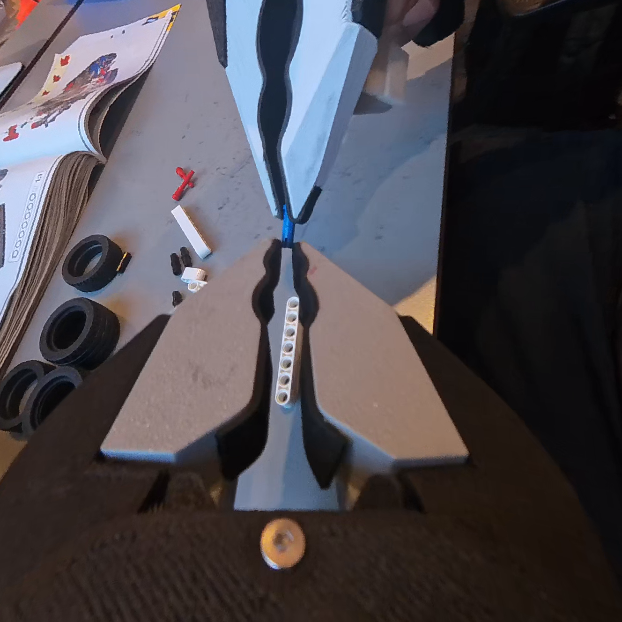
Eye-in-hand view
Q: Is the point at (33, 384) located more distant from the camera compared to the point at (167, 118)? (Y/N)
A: N
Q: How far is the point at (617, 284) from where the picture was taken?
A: In camera coordinates, the point at (617, 284) has a depth of 245 mm.
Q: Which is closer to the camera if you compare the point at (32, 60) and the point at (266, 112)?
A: Of the point at (32, 60) and the point at (266, 112), the shallower in depth is the point at (266, 112).
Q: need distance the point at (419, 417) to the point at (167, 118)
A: Going straight from the point at (419, 417) to the point at (167, 118) covers 357 mm.
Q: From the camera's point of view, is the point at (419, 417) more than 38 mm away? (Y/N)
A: Y
